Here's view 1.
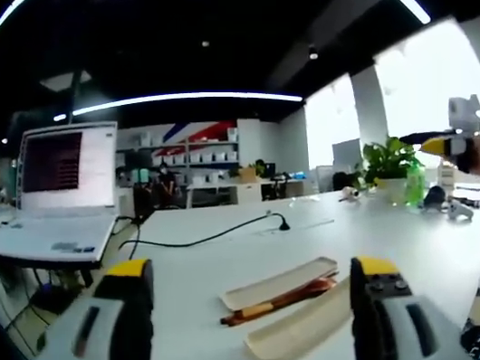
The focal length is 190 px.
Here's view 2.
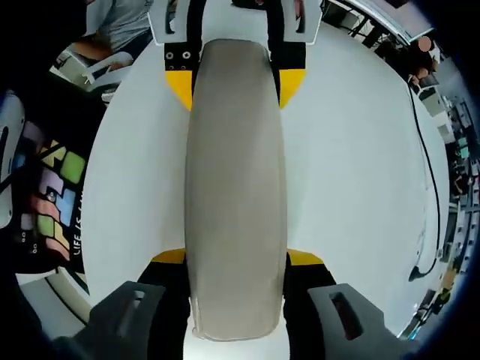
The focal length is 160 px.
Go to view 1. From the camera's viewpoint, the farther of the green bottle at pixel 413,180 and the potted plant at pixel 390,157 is the potted plant.
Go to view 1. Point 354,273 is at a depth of 8.2 cm.
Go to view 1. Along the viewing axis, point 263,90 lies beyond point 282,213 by 286.5 cm.
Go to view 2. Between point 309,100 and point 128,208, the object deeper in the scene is point 309,100.
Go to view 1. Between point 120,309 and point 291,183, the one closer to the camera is point 120,309.
